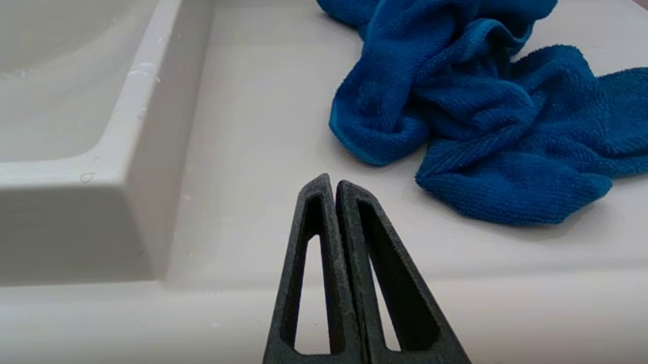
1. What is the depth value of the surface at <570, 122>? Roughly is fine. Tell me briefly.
276 mm or so.
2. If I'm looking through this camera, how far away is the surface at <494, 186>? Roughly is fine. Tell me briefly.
It's about 241 mm away.
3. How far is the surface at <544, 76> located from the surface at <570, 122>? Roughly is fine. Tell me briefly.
29 mm
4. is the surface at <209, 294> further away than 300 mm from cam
nope
